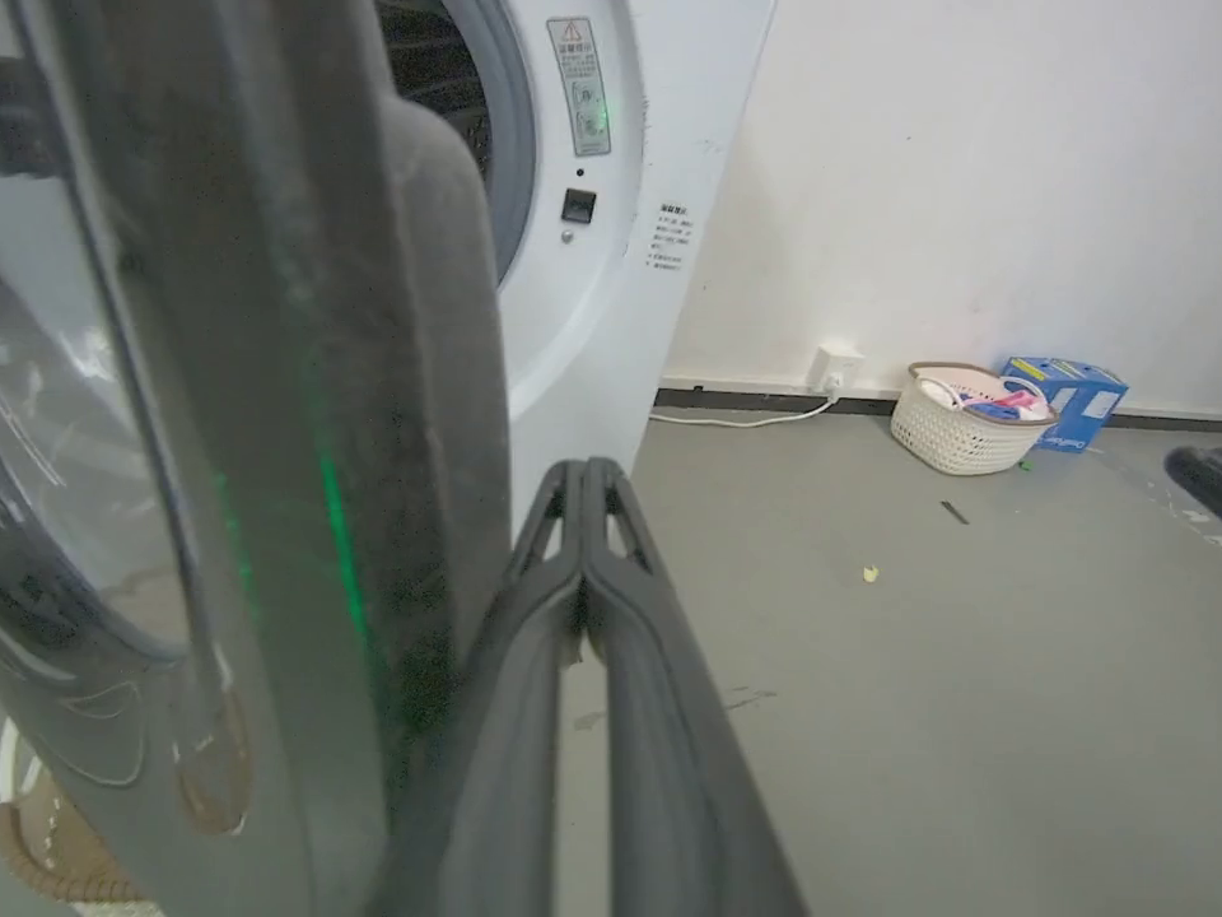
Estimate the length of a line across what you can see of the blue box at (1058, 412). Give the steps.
True span: about 21.6 cm
Edges: (1053, 449), (1066, 360)
Span in pixels = sqrt((1066 - 1053)^2 + (449 - 360)^2) = 90 px
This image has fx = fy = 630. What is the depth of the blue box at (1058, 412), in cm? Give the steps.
Depth = focal length * true span / span in pixels = 630 * 21.6 / 90 = 151.2 cm
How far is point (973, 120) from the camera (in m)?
1.060
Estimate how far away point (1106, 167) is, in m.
1.181
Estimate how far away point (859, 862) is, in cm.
58.2
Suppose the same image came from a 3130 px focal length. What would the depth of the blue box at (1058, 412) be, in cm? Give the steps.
Depth = focal length * true span / span in pixels = 3130 * 21.6 / 90 = 751.2 cm
